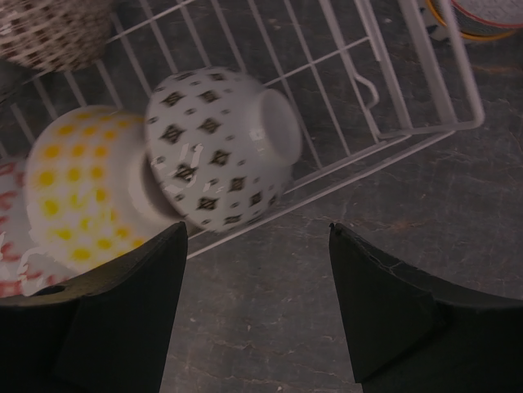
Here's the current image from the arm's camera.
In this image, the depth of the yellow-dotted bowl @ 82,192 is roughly 0.172 meters.
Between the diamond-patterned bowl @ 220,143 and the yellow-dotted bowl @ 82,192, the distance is 0.080 meters.
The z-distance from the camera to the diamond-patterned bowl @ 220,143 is 0.176 meters.
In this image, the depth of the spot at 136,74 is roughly 0.299 meters.
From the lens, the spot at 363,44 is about 0.305 meters away.
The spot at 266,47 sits 0.301 meters from the camera.
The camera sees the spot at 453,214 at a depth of 0.330 meters.
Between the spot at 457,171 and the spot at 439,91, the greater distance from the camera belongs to the spot at 457,171.
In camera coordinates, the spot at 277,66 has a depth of 0.304 meters.
